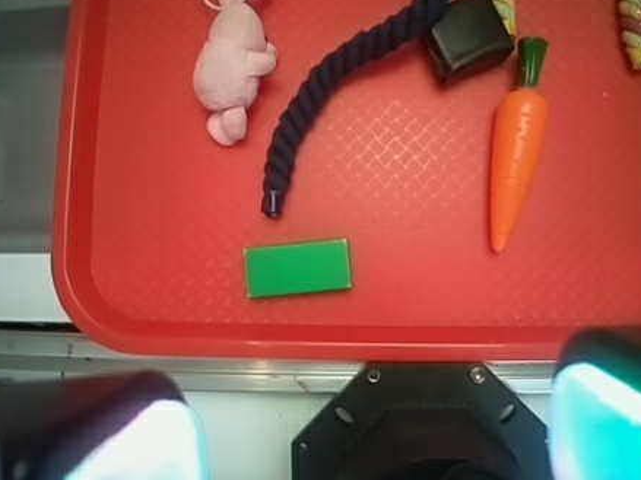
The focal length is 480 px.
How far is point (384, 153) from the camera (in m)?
0.286
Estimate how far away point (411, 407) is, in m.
0.259
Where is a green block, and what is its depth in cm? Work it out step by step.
Pixel: (298, 269)
Endpoints: (246, 273), (349, 264)
Size in pixels = sqrt((349 - 246)**2 + (273 - 264)**2) = 103 px
Actual size ~ 5.9 cm
Depth = focal length * actual size / size in pixels = 480 * 5.9 / 103 = 27.5 cm
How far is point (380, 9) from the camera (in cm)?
29.4
